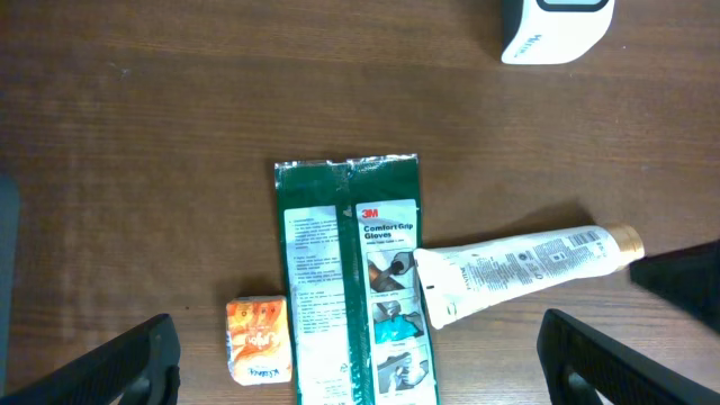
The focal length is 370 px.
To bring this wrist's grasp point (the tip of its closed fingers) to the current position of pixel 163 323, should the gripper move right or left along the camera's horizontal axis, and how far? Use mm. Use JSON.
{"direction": "left", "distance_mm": 48}

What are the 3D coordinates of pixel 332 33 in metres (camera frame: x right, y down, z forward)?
(-0.030, -0.175, 0.374)

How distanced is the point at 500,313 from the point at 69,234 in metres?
0.426

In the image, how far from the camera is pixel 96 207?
34.0 centimetres

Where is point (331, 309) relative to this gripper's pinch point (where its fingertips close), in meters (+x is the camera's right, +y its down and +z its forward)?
(-0.027, 0.067, 0.249)

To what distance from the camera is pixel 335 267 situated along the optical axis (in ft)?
1.140

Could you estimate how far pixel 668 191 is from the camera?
0.406 metres

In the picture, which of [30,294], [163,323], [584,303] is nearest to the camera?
[163,323]

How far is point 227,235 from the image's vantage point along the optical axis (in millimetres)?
352

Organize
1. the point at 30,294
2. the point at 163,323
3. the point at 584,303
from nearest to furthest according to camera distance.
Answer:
the point at 163,323, the point at 30,294, the point at 584,303

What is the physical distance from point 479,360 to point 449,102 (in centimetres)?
26.8

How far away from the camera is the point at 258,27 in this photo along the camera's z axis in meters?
0.366

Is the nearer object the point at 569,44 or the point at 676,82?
the point at 569,44

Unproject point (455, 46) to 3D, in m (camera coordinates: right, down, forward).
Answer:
(0.100, -0.167, 0.387)

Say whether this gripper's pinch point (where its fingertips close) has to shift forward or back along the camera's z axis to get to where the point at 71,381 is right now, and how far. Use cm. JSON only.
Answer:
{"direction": "back", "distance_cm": 3.3}

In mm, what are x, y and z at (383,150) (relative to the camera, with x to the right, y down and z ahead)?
(22, -54, 373)

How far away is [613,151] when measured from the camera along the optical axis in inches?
15.81

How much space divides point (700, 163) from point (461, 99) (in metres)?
0.290

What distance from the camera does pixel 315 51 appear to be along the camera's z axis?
1.217ft

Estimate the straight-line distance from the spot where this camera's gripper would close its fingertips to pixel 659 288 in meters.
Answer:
0.259

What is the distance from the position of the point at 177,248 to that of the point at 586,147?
43.8 centimetres

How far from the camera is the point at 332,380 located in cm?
34.1

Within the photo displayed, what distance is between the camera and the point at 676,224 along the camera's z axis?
40.5 cm

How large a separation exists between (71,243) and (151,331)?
13.25 inches

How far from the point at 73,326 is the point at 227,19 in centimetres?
32.7

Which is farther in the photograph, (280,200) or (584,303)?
(584,303)
